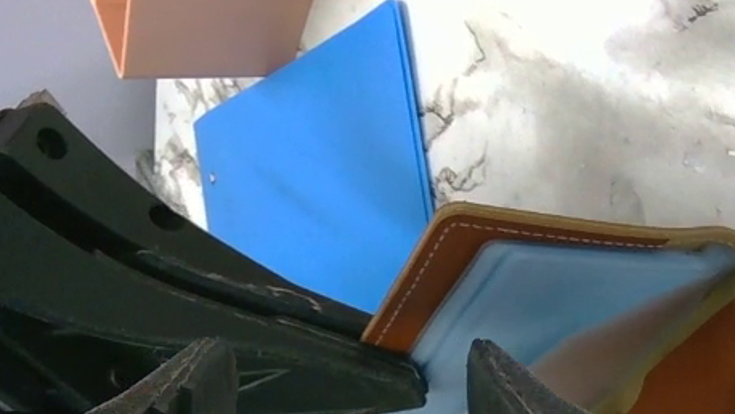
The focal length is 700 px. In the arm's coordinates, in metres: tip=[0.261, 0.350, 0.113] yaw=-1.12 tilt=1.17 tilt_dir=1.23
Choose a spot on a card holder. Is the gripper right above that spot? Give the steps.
Card holder: at (631, 323)
Spot straight below the gripper: (514, 323)
Error right in the picture ~ 0.012 m
Error up in the picture ~ -0.001 m
Picture right, in the arm's axes = (cos(yaw), sin(yaw)) = (cos(-1.12), sin(-1.12)) = (0.436, -0.900)
Picture up, in the arm's axes = (-sin(yaw), cos(yaw)) = (0.900, 0.436)
Move = error right * picture right + error up * picture up = 0.012 * (0.436, -0.900) + (-0.001) * (0.900, 0.436) = (0.004, -0.011) m
New position = tip + move = (0.261, 0.350) + (0.004, -0.011) = (0.265, 0.339) m
Distance to move = sqrt(0.004**2 + (-0.011)**2) = 0.012 m
Lined up (within 0.02 m)? 0.012 < 0.02, so yes
